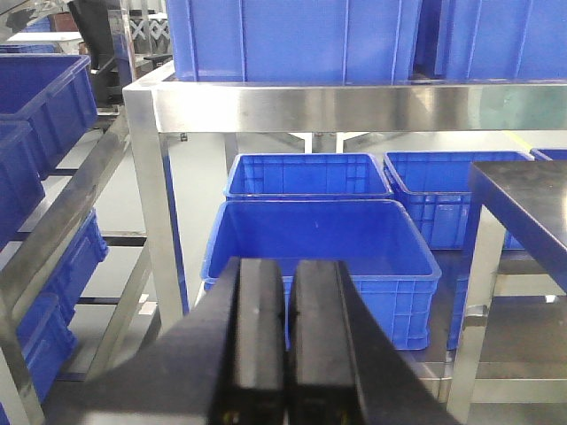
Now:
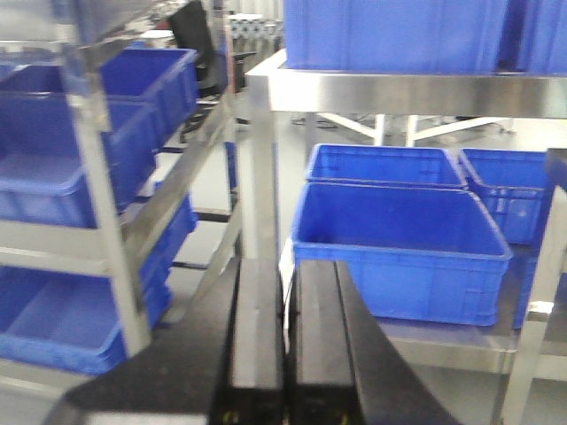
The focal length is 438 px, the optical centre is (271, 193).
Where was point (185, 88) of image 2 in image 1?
[80, 100]
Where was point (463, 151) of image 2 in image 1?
[388, 156]
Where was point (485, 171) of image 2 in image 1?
[412, 174]
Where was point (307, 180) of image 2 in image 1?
[226, 197]
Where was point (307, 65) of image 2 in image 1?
[200, 77]
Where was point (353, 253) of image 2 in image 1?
hidden
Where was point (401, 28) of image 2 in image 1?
[305, 32]
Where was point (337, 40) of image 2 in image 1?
[233, 46]
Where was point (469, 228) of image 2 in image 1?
[397, 241]
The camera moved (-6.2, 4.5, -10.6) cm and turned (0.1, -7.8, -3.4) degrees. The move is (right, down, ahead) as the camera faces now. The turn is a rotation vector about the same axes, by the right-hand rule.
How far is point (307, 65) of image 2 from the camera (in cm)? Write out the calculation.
Match in image 1: (200, 77)
Lens distortion: small
Corrected for the turn = (200, 77) rotated by (-0.1, 7.8, 3.4) degrees = (267, 77)
Disparity in x = 267 - 307 = -40 px
Pixels from centre = 267 - 271 = -4 px
Depth = (focal length * move right - pixels from centre * move ahead) / disparity = (438 * (-6.2) - (-4) * (-10.6)) / (-40) = (-2715.6 - 42.4) / (-40) = -2758 / (-40) = 69.0 cm
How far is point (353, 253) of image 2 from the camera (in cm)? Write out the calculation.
Match in image 1: hidden, so can't triangulate
Depth by eye ~ 84.1 cm
